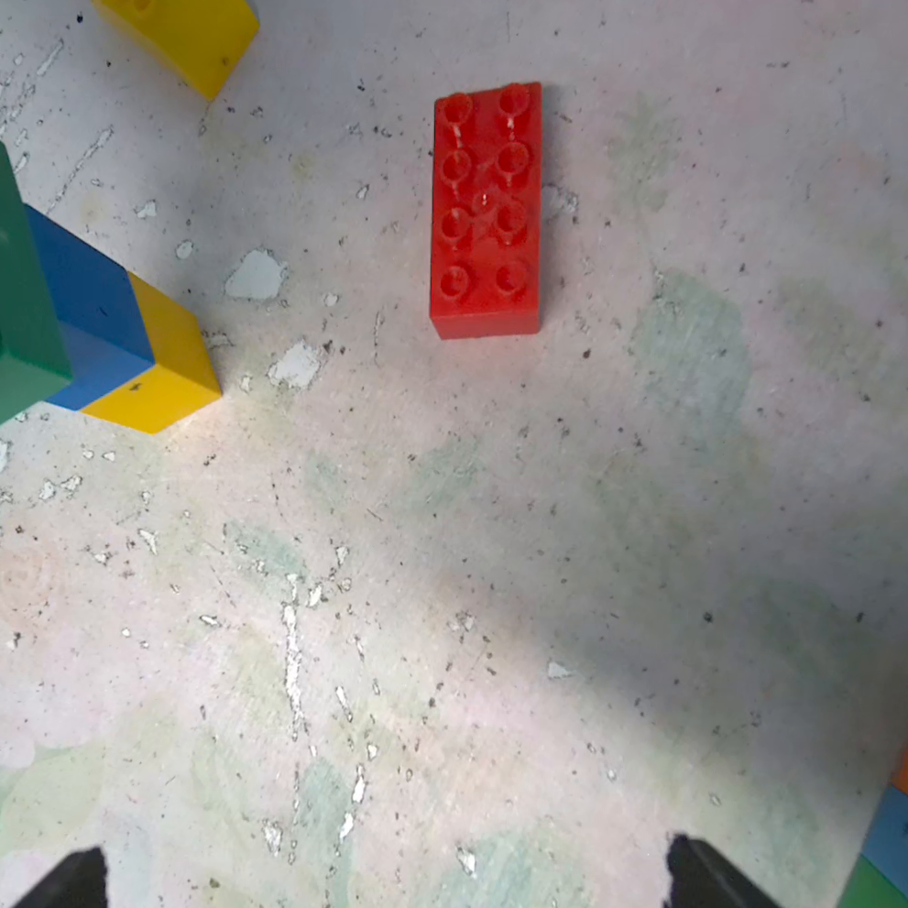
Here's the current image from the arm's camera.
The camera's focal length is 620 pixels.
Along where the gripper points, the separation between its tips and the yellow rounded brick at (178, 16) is 7.9 in.
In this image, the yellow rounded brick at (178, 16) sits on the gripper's left.
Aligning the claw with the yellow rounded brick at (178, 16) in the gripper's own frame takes 2.7 in left and 5.4 in up.
